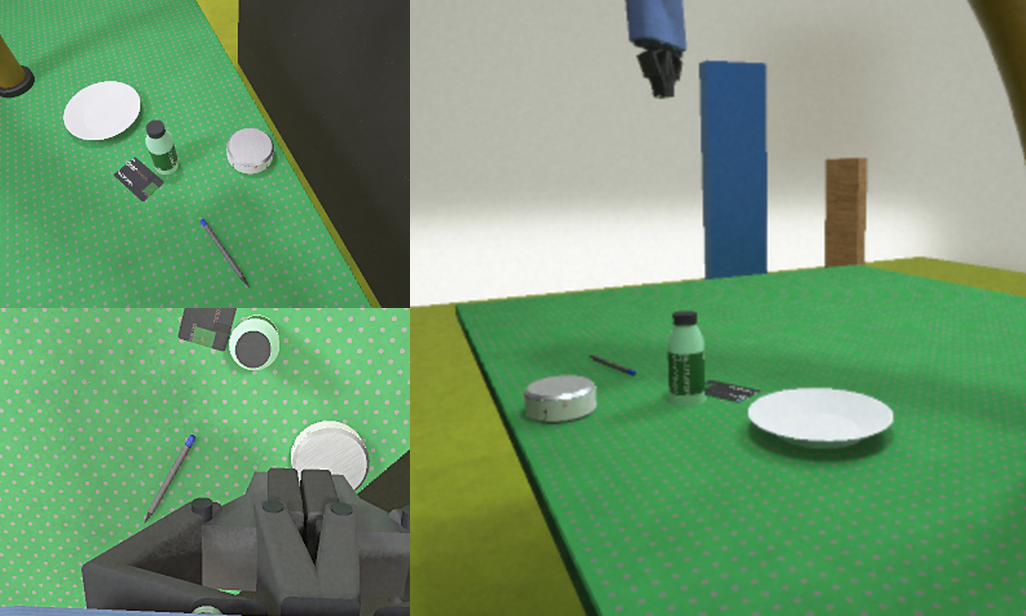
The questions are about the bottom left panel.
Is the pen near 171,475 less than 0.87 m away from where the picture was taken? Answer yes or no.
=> Yes.
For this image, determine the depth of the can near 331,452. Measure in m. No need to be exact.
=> Approx. 0.46 m.
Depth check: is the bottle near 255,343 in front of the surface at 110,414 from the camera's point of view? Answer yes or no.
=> Yes.
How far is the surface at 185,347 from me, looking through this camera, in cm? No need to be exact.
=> Approx. 47 cm.
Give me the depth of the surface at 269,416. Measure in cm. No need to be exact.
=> Approx. 49 cm.
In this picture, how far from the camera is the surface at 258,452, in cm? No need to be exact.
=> Approx. 51 cm.
